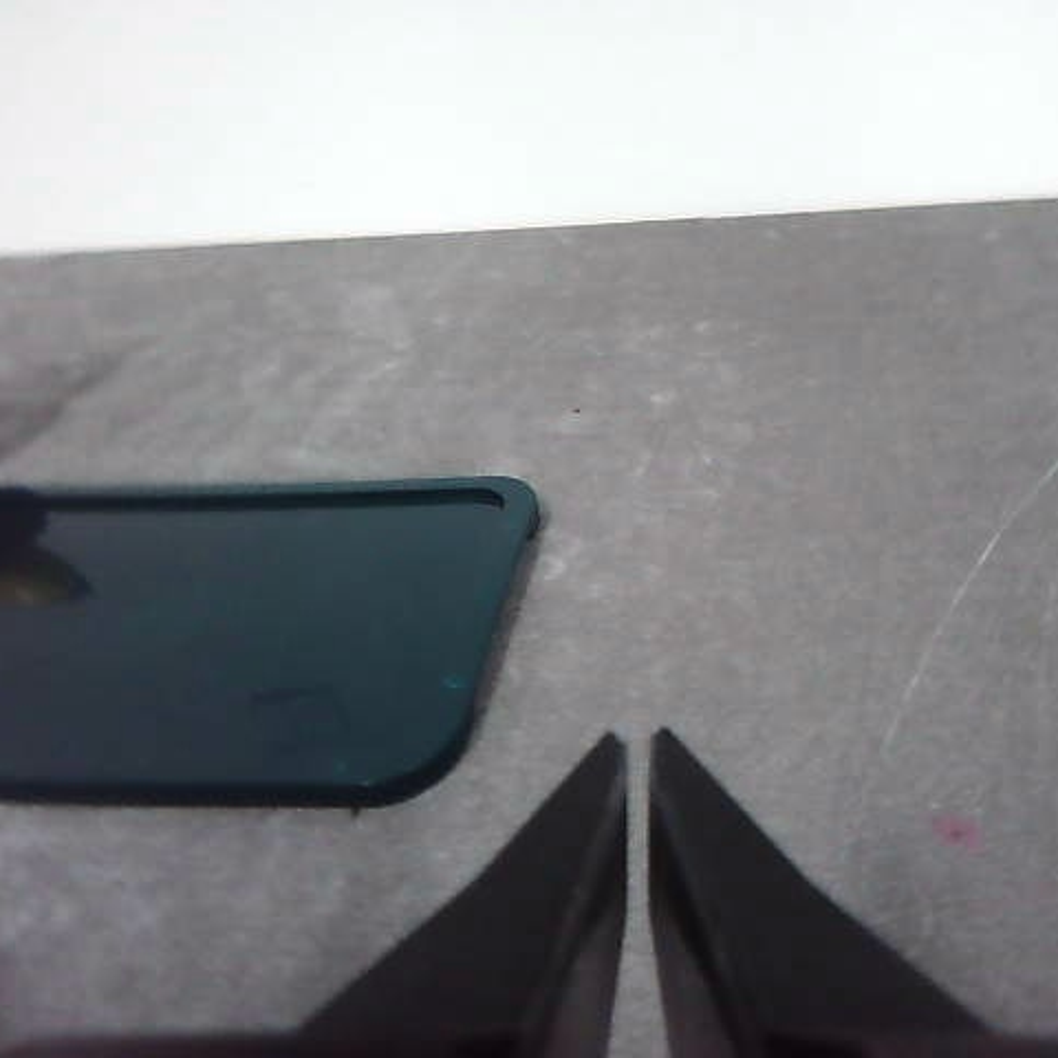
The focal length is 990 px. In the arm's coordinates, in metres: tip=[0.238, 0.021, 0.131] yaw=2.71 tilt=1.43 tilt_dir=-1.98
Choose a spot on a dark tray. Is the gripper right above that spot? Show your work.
Dark tray: at (221, 640)
Spot straight below the gripper: below the image
Gap right in the image ≈ -0.155 m
Gap up in the image ≈ 0.181 m
Image right, in the arm's axes = (cos(yaw), sin(yaw)) = (cos(2.71), sin(2.71)) = (-0.908, 0.418)
Image up, in the arm's axes = (-sin(yaw), cos(yaw)) = (-0.418, -0.908)
Move = gap right × image right + gap up × image up = -0.155 × (-0.908, 0.418) + 0.181 × (-0.418, -0.908) = (0.065, -0.229) m
New position = tip + move = (0.238, 0.021) + (0.065, -0.229) = (0.303, -0.208) m
Distance to move = √(0.065² + (-0.229)²) = 0.238 m
Lined up (within 0.02 m)? 0.238 ≥ 0.02, so no
